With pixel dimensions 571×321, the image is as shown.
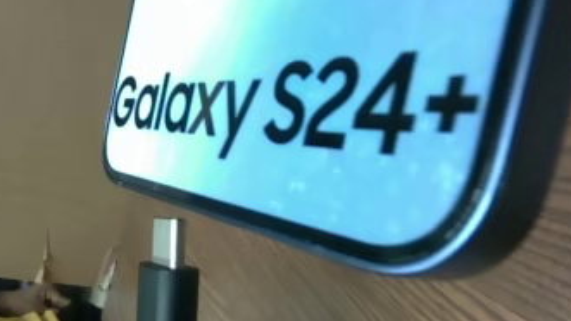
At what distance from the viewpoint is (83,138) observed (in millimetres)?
787

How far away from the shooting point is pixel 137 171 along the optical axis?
3.32 inches

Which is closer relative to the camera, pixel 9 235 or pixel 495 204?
pixel 495 204

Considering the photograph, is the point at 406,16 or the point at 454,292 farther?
the point at 454,292

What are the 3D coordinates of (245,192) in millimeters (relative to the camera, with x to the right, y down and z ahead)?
(-4, 4, 62)

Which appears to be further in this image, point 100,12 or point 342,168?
point 100,12

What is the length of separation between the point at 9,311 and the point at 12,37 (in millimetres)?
444

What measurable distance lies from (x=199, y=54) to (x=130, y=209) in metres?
0.81

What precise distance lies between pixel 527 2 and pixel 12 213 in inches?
33.11

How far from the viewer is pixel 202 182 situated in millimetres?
69

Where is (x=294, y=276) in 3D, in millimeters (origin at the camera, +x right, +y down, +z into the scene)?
(6, 96, 465)

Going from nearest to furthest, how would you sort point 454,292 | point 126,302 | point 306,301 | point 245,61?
point 245,61
point 454,292
point 306,301
point 126,302

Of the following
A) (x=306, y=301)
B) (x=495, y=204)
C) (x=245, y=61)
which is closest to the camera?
(x=495, y=204)

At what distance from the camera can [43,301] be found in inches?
33.87

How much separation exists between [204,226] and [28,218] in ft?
1.08

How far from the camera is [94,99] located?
2.546 feet

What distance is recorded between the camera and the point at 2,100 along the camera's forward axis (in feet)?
2.35

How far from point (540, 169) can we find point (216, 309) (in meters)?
0.55

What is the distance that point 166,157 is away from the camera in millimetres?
77

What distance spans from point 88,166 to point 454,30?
0.82m

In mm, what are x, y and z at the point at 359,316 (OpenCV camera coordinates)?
(50, 108, 394)

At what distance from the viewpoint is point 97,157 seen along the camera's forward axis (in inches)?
31.77

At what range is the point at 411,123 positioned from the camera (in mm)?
48
